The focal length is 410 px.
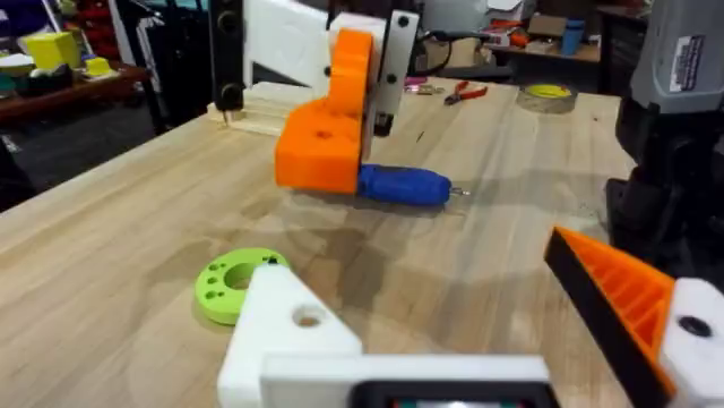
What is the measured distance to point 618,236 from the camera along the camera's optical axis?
1.456 ft

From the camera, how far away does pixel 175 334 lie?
358 millimetres

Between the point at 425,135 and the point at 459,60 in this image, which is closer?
the point at 425,135

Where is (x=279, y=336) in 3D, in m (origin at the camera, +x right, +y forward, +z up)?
(-0.025, 0.129, -0.040)

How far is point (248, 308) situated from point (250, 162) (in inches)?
20.30

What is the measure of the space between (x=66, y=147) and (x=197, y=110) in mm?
1232

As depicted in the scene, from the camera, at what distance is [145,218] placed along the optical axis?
50.8cm

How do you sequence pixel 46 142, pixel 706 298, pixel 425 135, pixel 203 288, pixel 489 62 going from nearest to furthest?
1. pixel 706 298
2. pixel 203 288
3. pixel 425 135
4. pixel 489 62
5. pixel 46 142

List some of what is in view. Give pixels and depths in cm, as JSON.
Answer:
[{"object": "holder", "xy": [222, 299], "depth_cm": 36.1}]

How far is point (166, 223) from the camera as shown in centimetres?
49.7

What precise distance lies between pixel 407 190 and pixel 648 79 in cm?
25.3

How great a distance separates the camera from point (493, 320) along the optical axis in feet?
1.199

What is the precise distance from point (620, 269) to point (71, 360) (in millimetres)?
395

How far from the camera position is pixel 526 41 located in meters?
1.897

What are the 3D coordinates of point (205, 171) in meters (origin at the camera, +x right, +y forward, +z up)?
(-0.226, 0.607, 0.054)

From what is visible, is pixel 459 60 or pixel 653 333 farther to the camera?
pixel 459 60

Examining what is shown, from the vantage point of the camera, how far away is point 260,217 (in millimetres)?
505

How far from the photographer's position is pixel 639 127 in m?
0.386
